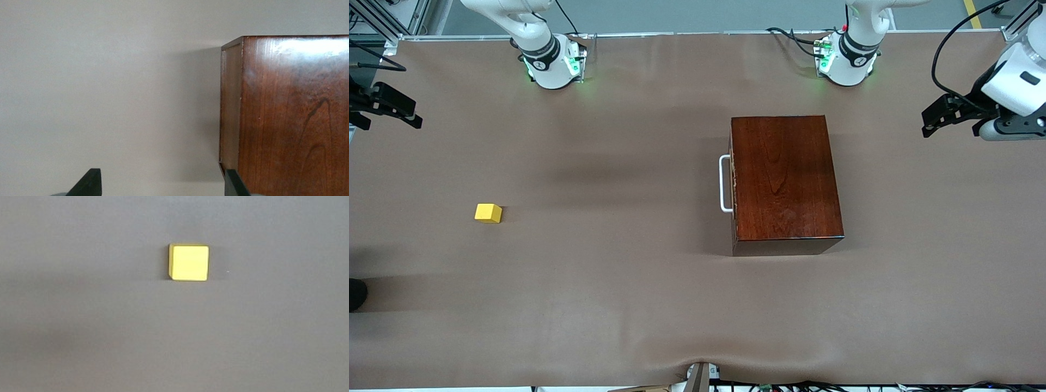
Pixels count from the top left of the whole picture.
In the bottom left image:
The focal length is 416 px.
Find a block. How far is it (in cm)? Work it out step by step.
Pixel: (189, 262)
Edge pixels: (168, 262), (209, 262)
Apparent size = 209 - 168 = 41 px
Actual size ≈ 5.8 cm
Distance from the camera = focal length × actual size / apparent size = 416 × 5.8 / 41 = 58.8 cm
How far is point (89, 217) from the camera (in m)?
0.631
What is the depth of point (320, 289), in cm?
64.5
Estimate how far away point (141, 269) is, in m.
0.644
